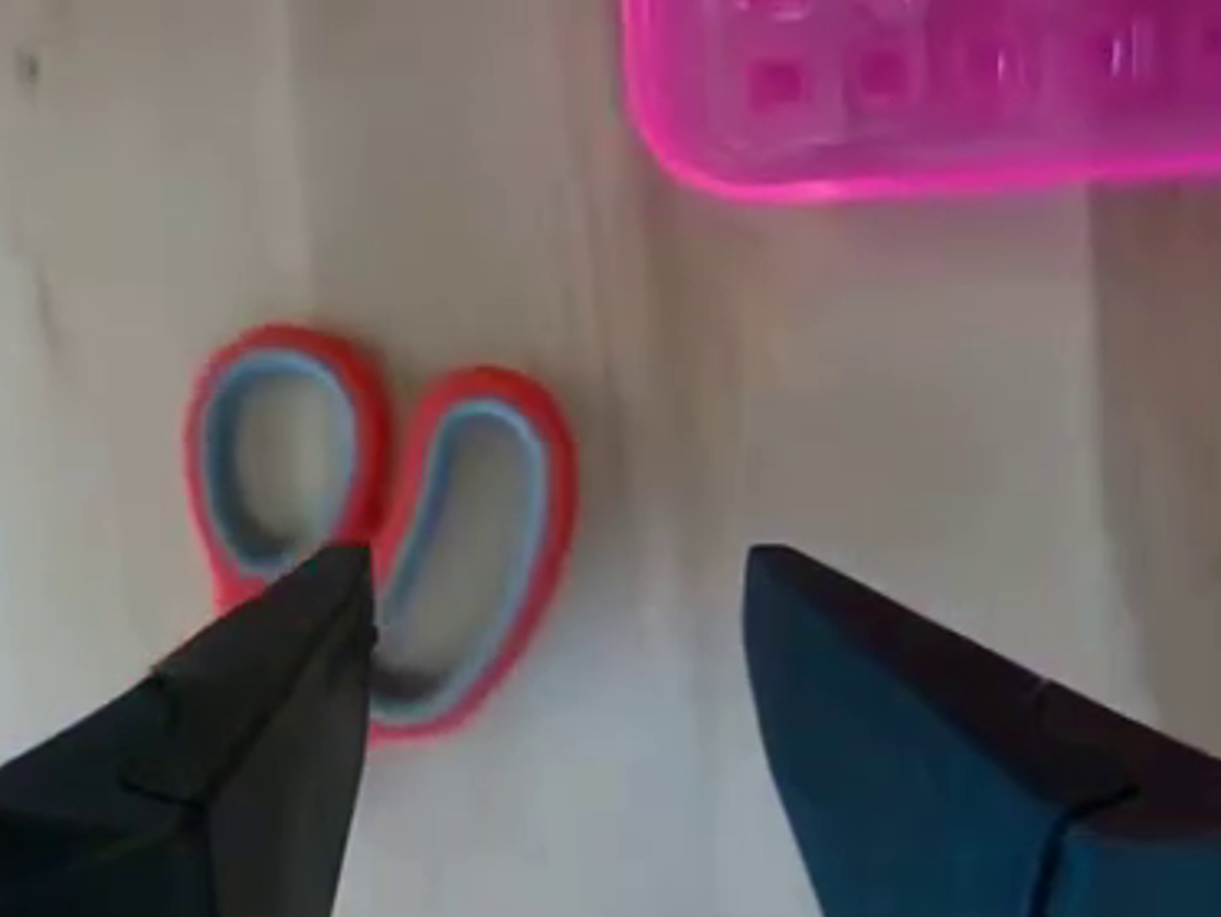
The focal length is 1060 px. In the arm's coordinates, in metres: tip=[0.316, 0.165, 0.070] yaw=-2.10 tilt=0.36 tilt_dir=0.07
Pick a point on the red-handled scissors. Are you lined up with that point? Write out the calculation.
Red-handled scissors: at (384, 515)
Spot straight below the gripper: (637, 496)
Error right in the picture ≈ -0.047 m
Error up in the picture ≈ -0.004 m
Picture right, in the arm's axes = (cos(yaw), sin(yaw)) = (cos(-2.10), sin(-2.10)) = (-0.505, -0.863)
Picture up, in the arm's axes = (-sin(yaw), cos(yaw)) = (0.863, -0.505)
Move = error right * picture right + error up * picture up = -0.047 * (-0.505, -0.863) + (-0.004) * (0.863, -0.505) = (0.020, 0.043) m
New position = tip + move = (0.316, 0.165) + (0.020, 0.043) = (0.336, 0.208) m
Length of the move = sqrt(0.020^2 + 0.043^2) = 0.047 m
Lined up (within 0.02 m)? 0.047 >= 0.02, so no
